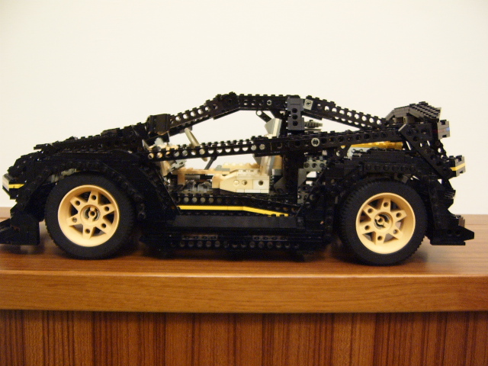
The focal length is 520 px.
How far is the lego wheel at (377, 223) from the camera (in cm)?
49.5
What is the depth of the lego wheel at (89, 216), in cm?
48.7
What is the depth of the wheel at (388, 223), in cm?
49.5
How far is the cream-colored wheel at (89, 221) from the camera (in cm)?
48.7
